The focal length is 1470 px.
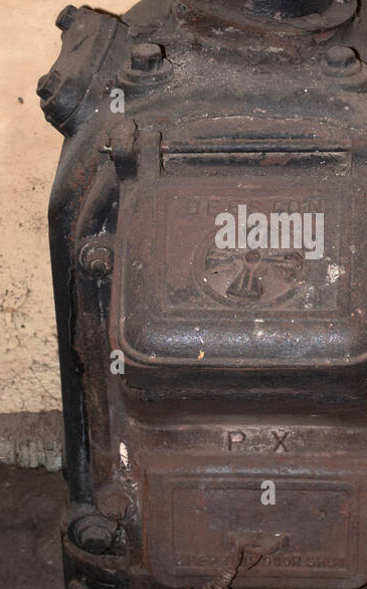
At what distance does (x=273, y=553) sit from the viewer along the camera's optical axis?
251cm

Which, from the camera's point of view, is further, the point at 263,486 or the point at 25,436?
the point at 25,436

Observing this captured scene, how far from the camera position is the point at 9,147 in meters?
3.26

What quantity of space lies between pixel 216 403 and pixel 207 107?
0.49 metres

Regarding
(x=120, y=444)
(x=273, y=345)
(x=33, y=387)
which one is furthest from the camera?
(x=33, y=387)

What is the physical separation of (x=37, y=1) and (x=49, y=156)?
353 mm

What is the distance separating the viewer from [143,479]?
2490 millimetres

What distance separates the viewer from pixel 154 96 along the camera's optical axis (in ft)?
8.04

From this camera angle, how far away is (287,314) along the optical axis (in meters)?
2.20

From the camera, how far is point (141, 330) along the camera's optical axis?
2.22m

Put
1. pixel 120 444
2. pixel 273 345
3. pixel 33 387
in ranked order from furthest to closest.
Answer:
pixel 33 387
pixel 120 444
pixel 273 345

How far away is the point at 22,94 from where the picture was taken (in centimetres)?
319

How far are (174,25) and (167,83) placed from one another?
14 centimetres

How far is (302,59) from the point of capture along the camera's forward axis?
2469 millimetres

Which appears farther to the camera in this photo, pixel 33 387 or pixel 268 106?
pixel 33 387

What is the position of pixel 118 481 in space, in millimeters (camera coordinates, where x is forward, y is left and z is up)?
(2616, 115, -331)

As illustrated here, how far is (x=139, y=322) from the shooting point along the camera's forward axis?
2223 millimetres

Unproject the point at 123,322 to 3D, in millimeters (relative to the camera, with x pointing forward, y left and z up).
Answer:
(2230, 91, -42)

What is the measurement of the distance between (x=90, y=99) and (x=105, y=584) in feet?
2.90

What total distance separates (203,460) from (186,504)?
81 millimetres

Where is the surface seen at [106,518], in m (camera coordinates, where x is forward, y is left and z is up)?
(2.63, 0.14, -0.40)

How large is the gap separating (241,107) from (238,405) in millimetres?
488

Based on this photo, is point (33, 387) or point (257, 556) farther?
point (33, 387)
